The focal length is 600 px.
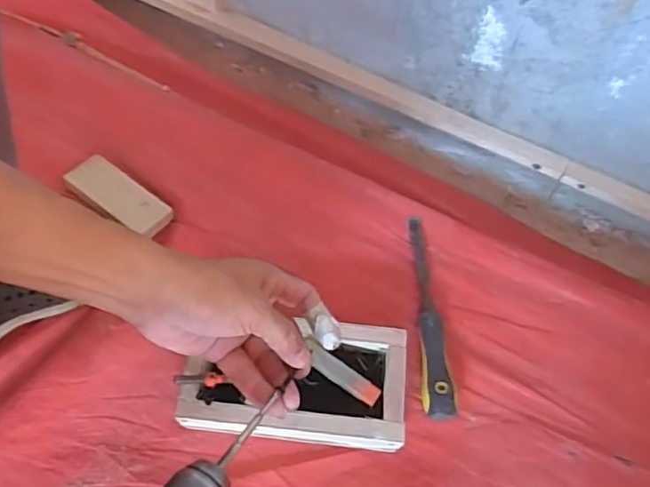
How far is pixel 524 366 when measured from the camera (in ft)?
2.055

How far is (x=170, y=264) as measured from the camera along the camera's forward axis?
0.417 metres

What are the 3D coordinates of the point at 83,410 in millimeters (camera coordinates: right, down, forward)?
(-239, 165, 590)

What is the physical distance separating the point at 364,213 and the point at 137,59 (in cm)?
41.6

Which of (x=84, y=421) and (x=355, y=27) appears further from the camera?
(x=355, y=27)

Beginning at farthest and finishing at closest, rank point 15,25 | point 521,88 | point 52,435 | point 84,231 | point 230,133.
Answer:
point 15,25 → point 230,133 → point 521,88 → point 52,435 → point 84,231

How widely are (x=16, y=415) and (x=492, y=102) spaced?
0.626 metres

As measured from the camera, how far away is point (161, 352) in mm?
620

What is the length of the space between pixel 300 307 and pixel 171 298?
12.0cm

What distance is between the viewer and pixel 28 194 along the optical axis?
37.9 cm

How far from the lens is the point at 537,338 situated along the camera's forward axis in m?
0.641

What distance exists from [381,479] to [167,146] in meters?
0.459

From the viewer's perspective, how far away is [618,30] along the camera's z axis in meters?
0.580

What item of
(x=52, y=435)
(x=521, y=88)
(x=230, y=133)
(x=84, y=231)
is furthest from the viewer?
(x=230, y=133)

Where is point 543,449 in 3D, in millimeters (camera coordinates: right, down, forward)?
(212, 199, 577)

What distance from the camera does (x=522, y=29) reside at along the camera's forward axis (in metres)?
0.637

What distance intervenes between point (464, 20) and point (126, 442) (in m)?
0.570

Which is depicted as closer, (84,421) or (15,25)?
(84,421)

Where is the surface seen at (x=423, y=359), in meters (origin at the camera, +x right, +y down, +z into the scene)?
(0.102, 0.120, 0.618)

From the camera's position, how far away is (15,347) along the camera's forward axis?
0.621 metres

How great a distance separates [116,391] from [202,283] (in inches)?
9.84

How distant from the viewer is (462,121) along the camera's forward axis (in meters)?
0.769

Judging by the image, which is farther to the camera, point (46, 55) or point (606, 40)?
point (46, 55)
